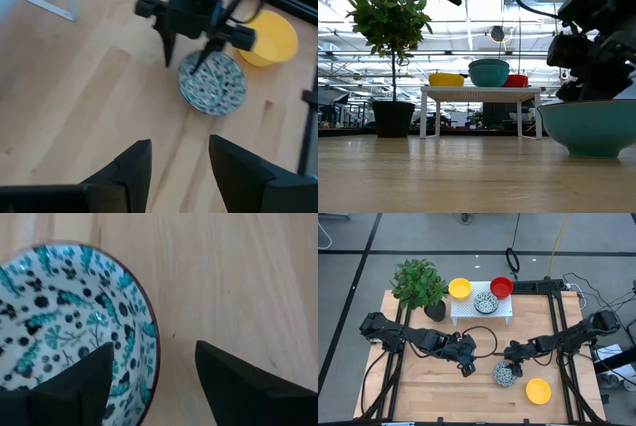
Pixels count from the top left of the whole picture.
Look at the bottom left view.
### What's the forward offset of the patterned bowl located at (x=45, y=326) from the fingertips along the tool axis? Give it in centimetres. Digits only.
4

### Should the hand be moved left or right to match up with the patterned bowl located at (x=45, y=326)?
left

